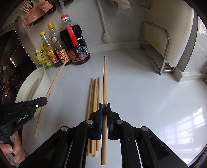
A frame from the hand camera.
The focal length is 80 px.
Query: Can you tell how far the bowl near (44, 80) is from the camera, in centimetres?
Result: 25.6
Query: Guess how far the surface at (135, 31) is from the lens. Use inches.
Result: 12.2
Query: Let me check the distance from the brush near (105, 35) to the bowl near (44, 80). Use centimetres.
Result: 34.8
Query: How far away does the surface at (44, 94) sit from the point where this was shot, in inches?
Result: 10.0
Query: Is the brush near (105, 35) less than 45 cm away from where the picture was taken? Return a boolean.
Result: True
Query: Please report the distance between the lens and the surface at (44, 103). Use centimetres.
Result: 15.1
